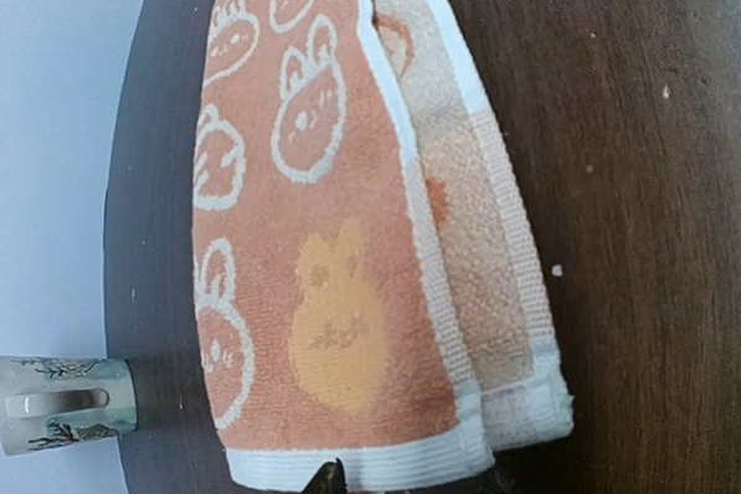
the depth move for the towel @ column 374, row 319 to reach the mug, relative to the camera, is farther
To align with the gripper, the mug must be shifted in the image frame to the right.
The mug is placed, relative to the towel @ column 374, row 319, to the left in this shot.
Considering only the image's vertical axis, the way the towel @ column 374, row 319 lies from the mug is up.
